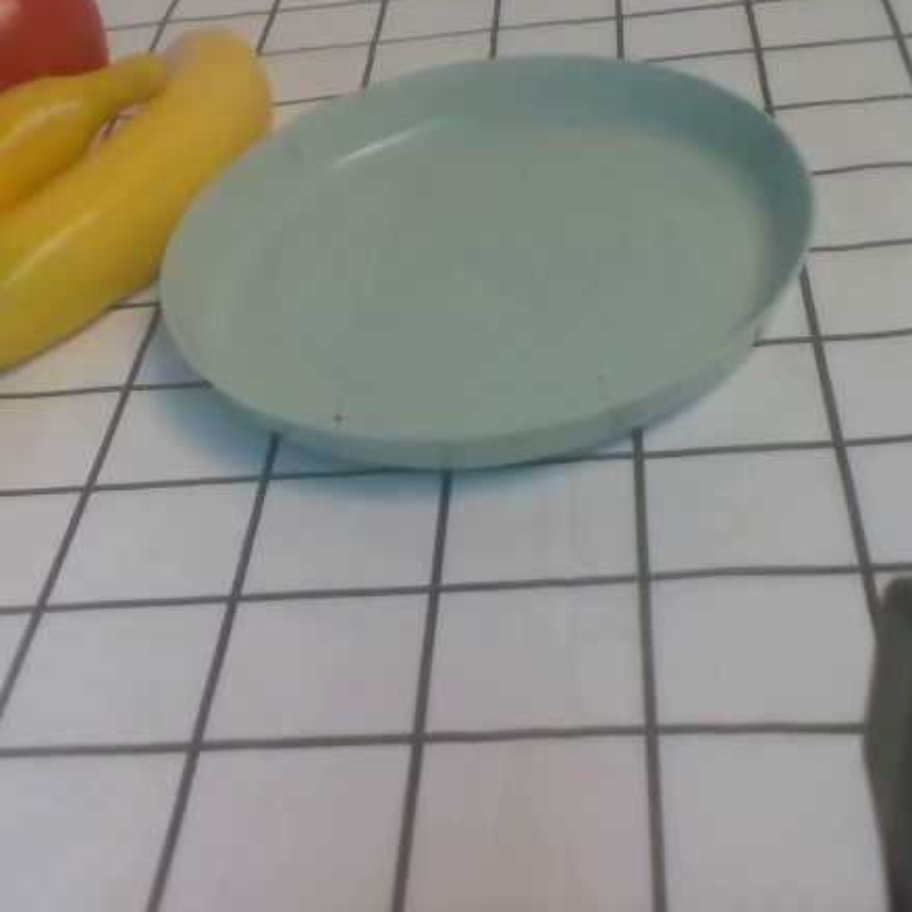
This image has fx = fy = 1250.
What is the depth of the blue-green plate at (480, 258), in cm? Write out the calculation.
True size: about 18.2 cm
Edge pixels: (163, 304), (810, 223)
Size in the image = sqrt((810 - 163)^2 + (304 - 223)^2) = 652 px
Depth = focal length * true size / size in the image = 1250 * 18.2 / 652 = 34.9 cm
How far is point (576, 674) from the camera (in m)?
0.268
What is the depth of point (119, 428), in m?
0.344
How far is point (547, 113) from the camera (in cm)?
42.5
